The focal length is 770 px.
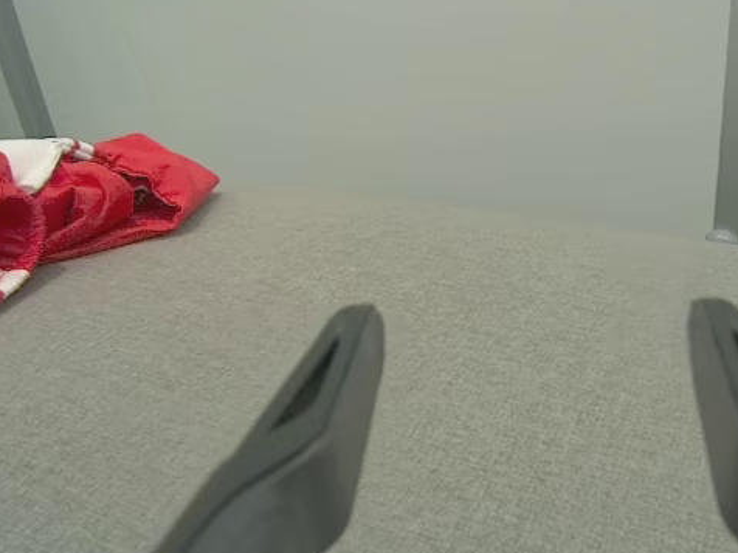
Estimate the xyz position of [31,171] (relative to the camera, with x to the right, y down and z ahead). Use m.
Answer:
(-0.206, -0.066, 0.517)

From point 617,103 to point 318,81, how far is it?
35.8cm

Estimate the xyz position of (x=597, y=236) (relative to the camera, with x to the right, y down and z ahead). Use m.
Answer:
(0.142, -0.025, 0.459)

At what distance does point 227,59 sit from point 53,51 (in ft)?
1.032

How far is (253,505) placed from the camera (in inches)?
3.14

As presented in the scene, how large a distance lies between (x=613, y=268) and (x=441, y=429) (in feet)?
0.542

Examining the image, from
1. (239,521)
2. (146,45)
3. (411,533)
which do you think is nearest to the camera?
(239,521)

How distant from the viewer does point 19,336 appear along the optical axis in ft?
1.439

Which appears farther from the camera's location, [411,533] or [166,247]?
[166,247]

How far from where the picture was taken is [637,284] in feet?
1.293

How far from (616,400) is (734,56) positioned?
47.7 cm

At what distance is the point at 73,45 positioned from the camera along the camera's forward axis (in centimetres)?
111.2

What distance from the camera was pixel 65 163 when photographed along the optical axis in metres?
0.528

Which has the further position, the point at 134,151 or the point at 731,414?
the point at 134,151

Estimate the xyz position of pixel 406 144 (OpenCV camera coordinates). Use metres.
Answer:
(0.046, -0.151, 0.883)

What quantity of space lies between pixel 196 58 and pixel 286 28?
0.154 m

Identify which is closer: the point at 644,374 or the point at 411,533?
the point at 411,533

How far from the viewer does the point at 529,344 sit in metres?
0.351

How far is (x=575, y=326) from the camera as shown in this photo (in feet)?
1.184

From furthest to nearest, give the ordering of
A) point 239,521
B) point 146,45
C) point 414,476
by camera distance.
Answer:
1. point 146,45
2. point 414,476
3. point 239,521

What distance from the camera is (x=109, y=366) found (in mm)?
396

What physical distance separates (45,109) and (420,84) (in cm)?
64.3

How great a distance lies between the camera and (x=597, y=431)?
0.293 m
